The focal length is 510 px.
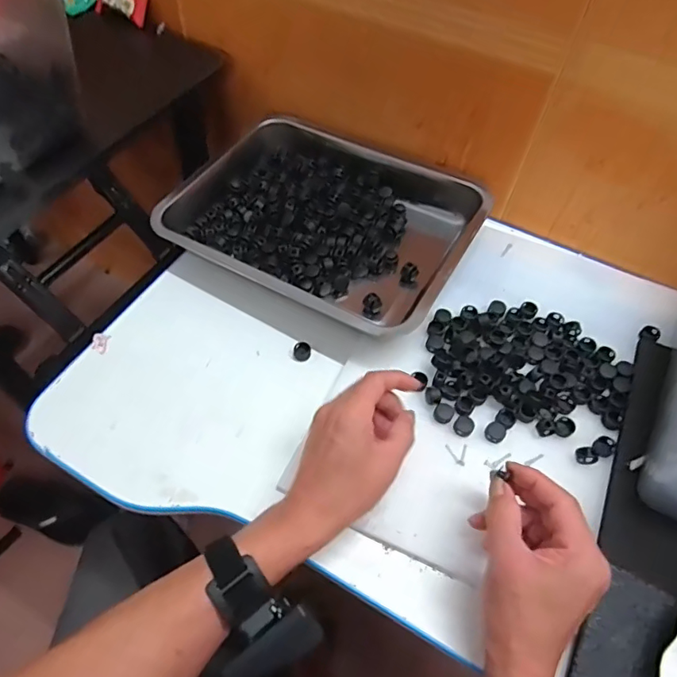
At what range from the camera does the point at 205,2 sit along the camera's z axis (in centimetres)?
62.3

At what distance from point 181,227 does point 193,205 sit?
3.8cm

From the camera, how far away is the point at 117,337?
0.511 m

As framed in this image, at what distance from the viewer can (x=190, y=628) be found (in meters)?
0.318

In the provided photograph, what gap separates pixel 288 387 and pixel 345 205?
0.755ft

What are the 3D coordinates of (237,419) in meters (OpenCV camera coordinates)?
(-0.093, 0.075, 0.465)

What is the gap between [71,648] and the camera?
29.3 centimetres

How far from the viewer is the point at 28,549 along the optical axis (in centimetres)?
102.4

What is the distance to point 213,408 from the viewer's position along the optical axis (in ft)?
1.547

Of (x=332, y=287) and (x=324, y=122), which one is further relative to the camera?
(x=324, y=122)

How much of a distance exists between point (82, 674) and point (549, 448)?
38.5 centimetres

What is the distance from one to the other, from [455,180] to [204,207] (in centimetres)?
29.4

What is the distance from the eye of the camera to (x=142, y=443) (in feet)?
1.471

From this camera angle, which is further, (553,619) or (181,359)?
(181,359)

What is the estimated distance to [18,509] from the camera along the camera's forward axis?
1.085 m

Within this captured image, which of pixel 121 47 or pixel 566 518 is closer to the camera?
pixel 566 518

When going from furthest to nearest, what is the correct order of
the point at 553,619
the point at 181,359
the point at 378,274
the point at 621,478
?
the point at 378,274
the point at 181,359
the point at 621,478
the point at 553,619

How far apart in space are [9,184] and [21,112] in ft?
0.312

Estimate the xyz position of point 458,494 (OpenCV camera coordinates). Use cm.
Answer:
(10.0, 13.0, 42.4)

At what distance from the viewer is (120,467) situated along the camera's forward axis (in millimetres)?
435

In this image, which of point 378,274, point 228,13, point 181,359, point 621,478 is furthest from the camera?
point 228,13

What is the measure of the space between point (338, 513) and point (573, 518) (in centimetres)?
15.9

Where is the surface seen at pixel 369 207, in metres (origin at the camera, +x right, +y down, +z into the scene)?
(0.035, -0.150, 0.591)
